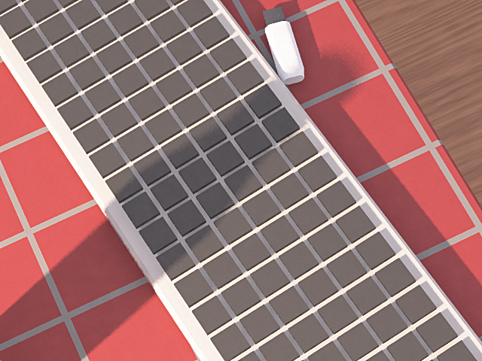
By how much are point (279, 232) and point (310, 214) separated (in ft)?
0.068

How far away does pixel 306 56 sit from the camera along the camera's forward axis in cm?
81.3

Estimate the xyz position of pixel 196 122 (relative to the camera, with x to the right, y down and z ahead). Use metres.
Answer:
(-0.026, -0.034, 0.783)

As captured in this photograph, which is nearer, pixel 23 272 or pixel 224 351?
pixel 224 351

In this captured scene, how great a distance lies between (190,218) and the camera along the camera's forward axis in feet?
2.475

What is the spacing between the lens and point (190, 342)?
0.732m

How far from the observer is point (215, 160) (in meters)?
0.769

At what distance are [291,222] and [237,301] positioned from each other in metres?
0.056

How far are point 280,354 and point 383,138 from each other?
0.493ft

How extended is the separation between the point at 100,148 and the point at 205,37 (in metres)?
0.093

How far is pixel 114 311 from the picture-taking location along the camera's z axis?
29.63 inches

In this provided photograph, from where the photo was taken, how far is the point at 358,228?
0.744 metres

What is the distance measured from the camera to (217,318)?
728 mm

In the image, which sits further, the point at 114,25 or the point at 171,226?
the point at 114,25

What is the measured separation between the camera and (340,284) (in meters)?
0.733

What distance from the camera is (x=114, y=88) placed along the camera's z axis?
0.794 meters

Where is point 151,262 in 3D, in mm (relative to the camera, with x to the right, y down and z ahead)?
(-50, 46, 748)

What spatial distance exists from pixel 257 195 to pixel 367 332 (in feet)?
0.333

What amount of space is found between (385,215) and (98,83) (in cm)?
18.8

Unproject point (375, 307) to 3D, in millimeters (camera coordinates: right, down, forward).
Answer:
(73, 69, 726)
